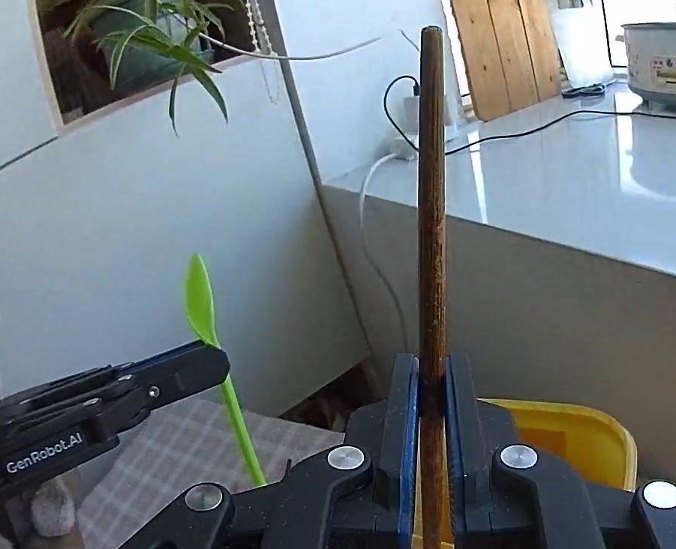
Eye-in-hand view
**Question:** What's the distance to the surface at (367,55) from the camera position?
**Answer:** 62.2 centimetres.

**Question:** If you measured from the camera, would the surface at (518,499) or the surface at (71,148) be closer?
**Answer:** The surface at (518,499).

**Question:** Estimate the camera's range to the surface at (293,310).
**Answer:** 69.7 centimetres.

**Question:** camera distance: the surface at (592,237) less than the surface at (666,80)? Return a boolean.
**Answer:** True

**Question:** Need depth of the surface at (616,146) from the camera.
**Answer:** 49.1 centimetres.

